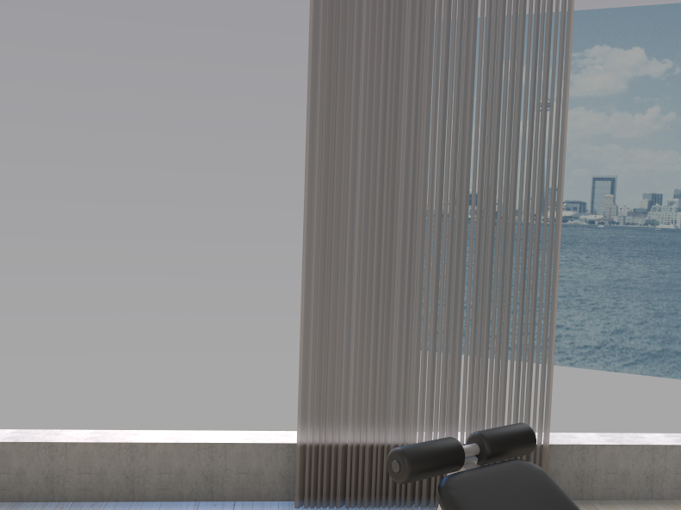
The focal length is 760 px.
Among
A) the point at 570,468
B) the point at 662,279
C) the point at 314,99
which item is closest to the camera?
the point at 314,99

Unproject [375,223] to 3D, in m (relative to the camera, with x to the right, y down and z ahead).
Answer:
(0.15, -0.13, 3.21)

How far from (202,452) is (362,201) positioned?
4.21 ft

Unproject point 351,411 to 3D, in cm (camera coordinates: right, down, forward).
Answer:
(5, 67, 325)

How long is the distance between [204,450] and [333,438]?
562 mm

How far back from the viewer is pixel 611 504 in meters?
3.39

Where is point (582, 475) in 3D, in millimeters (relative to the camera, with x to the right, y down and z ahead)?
(1102, 1004, 3428)

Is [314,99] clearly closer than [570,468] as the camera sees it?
Yes

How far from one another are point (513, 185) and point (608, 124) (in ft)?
97.6

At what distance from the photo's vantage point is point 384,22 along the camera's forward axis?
3.16 meters

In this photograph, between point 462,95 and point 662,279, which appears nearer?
point 462,95

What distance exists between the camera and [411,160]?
3204mm

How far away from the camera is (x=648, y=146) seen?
30.1 metres

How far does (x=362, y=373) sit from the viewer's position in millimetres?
3281

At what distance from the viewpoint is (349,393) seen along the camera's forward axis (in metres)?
3.24

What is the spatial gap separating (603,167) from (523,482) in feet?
102

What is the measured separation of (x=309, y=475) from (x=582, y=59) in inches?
1218

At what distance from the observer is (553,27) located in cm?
3160

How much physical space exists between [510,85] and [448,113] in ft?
0.95

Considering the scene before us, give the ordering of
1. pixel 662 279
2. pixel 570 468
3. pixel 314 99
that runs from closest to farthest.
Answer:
pixel 314 99, pixel 570 468, pixel 662 279

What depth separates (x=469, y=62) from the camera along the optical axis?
3.20 meters

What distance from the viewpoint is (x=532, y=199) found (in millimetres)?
3253
